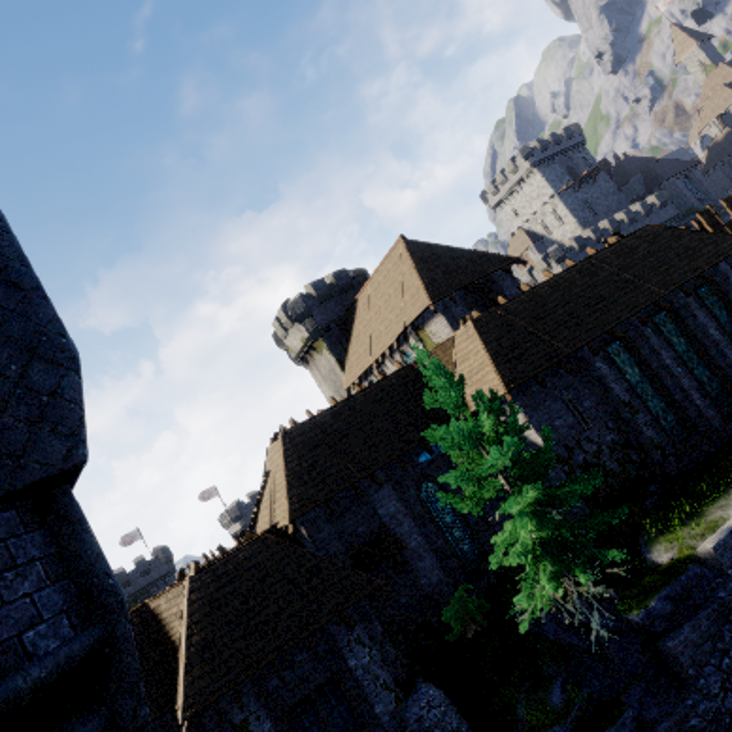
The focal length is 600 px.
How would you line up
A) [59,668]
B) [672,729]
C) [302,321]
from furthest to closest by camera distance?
[302,321] > [672,729] > [59,668]

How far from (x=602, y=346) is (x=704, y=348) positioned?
16.3ft

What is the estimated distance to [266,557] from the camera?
65.0ft

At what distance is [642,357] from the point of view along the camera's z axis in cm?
2650

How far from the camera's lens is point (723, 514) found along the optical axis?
20879 millimetres

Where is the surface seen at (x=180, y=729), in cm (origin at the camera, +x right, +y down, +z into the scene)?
(-610, 1187, 1878)

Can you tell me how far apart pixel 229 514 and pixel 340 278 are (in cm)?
3556

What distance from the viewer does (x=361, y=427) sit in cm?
2539

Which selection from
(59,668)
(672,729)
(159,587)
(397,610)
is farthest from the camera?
(159,587)

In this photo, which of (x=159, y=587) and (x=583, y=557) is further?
(x=159, y=587)

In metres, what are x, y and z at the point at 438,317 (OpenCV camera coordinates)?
(3.89, -2.72, 35.65)

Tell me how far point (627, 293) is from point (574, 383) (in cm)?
549

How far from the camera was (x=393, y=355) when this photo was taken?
136 ft

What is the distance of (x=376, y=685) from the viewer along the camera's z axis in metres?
18.4

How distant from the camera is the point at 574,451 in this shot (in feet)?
79.0

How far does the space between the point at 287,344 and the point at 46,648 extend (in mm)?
51375

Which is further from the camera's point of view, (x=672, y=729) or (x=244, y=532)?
(x=244, y=532)

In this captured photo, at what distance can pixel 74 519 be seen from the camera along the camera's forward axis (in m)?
3.21

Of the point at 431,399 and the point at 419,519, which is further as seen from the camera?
the point at 419,519

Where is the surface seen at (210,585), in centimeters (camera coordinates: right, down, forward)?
(-513, 718, 1900)

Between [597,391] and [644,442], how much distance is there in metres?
2.55

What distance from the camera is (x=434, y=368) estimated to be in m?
18.8

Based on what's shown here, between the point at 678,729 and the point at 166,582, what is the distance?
5824cm
